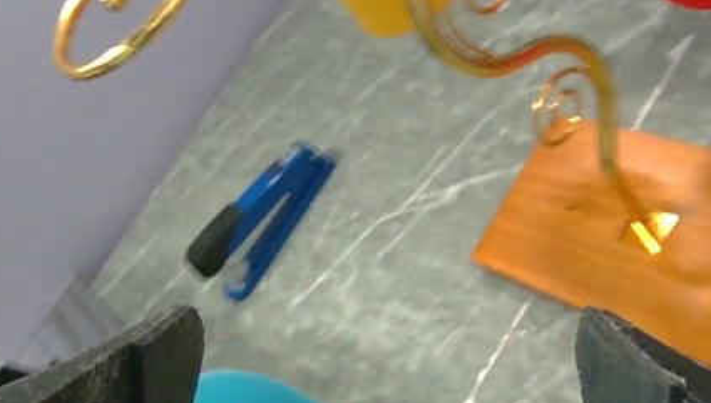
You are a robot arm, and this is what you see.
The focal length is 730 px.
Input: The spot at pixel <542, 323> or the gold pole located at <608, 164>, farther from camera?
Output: the spot at pixel <542, 323>
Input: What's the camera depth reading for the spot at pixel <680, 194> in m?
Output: 0.411 metres
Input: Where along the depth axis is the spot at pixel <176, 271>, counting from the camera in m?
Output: 0.734 metres
